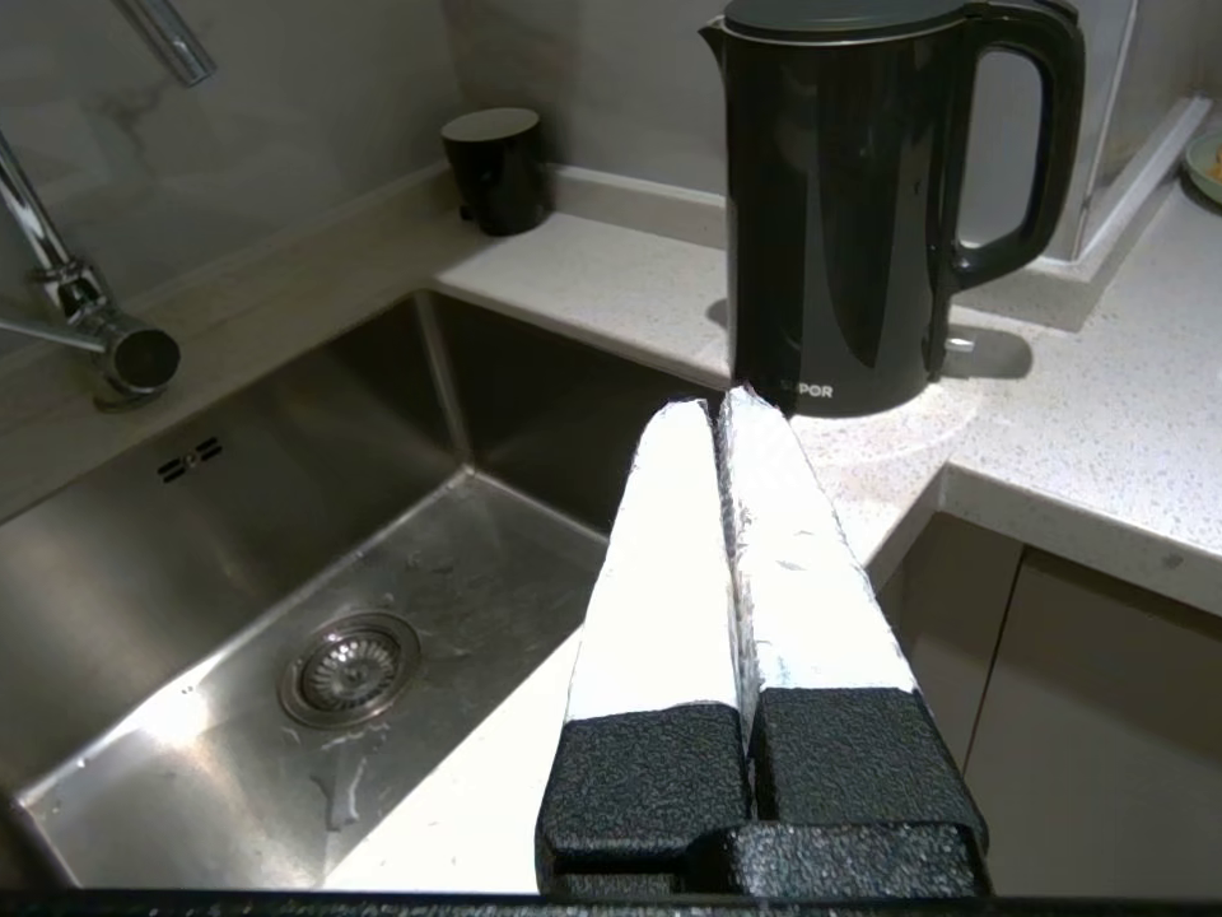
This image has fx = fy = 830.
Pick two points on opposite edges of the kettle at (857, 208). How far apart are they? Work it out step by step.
Actual size ≈ 18.6 cm
Endpoints: (728, 208), (1062, 208)
Size in pixels = 1062 − 728 = 334 px
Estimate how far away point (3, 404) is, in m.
0.606
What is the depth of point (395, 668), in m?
0.685
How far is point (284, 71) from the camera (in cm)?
70.4
